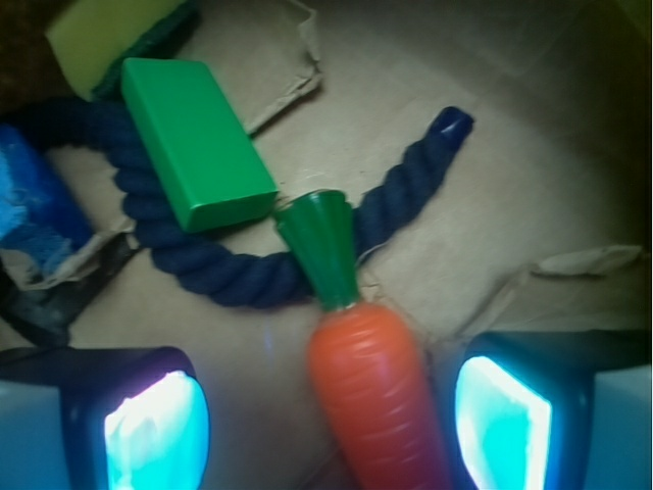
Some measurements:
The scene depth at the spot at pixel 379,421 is 79 mm.
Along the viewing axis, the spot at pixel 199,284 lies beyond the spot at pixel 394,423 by 21 mm.
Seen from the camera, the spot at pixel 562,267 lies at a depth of 89 mm.
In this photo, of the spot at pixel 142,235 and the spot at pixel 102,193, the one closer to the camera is the spot at pixel 142,235.
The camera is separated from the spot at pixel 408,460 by 78 mm.
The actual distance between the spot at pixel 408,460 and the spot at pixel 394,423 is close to 10 mm.
